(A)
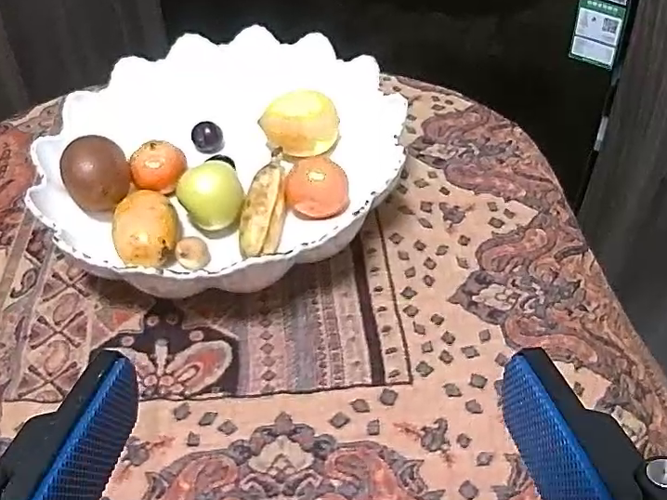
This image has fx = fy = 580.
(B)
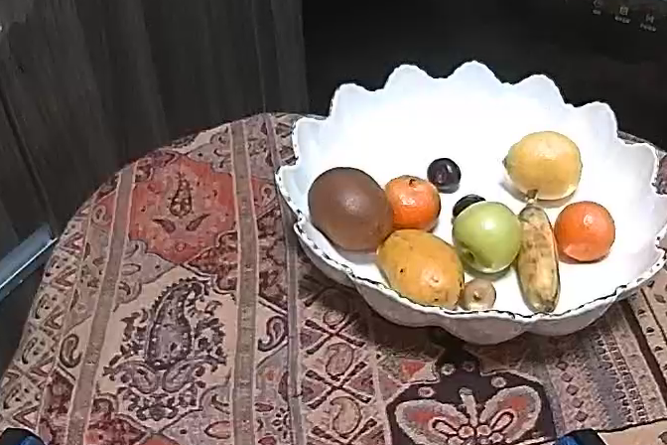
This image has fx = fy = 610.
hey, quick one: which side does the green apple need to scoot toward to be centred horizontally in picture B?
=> left
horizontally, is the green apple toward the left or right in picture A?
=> left
